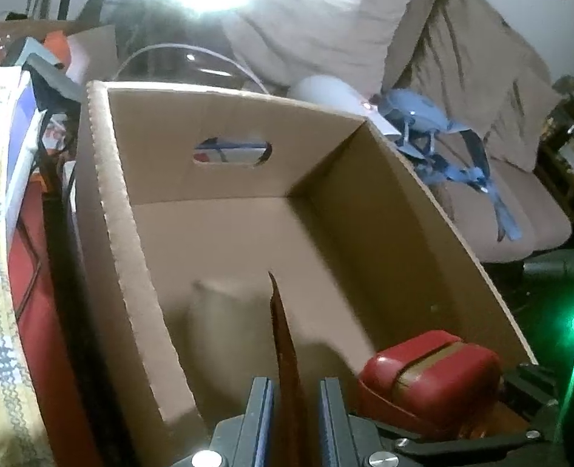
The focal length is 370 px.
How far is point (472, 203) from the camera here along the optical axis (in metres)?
0.861

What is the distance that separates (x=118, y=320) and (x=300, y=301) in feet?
0.590

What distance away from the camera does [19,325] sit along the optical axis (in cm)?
20.3

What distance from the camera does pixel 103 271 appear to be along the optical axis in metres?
0.147

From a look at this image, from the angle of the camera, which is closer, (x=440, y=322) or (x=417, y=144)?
(x=440, y=322)

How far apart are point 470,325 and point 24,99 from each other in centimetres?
37.7

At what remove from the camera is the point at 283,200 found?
1.197 feet

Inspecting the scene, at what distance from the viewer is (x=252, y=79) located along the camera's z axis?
0.393 meters

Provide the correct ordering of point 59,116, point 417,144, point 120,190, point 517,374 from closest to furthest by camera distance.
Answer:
point 120,190 < point 517,374 < point 59,116 < point 417,144

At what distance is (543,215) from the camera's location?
1.256m

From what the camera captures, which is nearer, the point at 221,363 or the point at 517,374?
the point at 517,374

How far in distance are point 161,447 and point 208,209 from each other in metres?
0.227

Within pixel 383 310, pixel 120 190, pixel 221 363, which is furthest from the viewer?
pixel 383 310

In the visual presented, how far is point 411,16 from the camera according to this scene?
911 mm

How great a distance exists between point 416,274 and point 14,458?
28.4 cm

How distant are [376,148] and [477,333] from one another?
0.171 m

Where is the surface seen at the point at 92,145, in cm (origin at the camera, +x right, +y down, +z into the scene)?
(-9.3, -4.6, 16.1)

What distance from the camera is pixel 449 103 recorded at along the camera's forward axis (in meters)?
1.081

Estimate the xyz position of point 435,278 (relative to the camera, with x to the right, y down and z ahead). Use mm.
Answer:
(114, 32, 270)

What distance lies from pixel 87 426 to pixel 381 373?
0.189 m

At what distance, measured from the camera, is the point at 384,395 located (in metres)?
0.163

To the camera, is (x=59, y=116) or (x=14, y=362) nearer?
(x=14, y=362)

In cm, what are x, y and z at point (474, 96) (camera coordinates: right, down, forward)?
(63.0, -49.3, 111.6)
